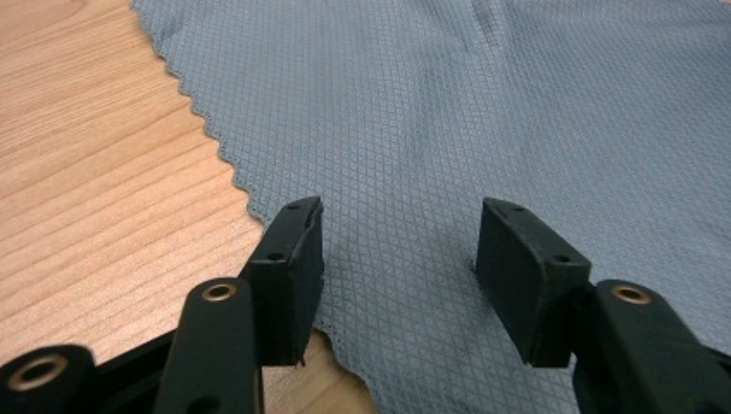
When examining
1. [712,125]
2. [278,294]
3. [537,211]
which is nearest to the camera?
[278,294]

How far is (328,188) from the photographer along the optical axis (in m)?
0.117

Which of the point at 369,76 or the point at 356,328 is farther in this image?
the point at 369,76

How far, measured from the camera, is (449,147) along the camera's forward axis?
0.433 feet

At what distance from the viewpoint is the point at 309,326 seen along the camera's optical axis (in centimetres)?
7.9

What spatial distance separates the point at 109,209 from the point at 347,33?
11.7cm

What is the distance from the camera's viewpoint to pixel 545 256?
0.225ft

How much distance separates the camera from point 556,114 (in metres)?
0.140

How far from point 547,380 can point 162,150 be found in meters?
0.135

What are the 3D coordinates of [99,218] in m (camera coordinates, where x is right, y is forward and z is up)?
(-0.084, 0.117, -0.004)

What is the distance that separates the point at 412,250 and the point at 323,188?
0.036m

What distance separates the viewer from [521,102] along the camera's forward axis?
5.61 inches

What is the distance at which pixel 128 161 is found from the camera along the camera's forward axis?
0.422 feet

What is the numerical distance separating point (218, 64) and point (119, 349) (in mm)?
113

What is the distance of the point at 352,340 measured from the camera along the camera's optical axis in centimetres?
8.6

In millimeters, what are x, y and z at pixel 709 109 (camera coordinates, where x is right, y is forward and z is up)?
(132, 141, 37)

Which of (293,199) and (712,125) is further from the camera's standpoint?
(712,125)
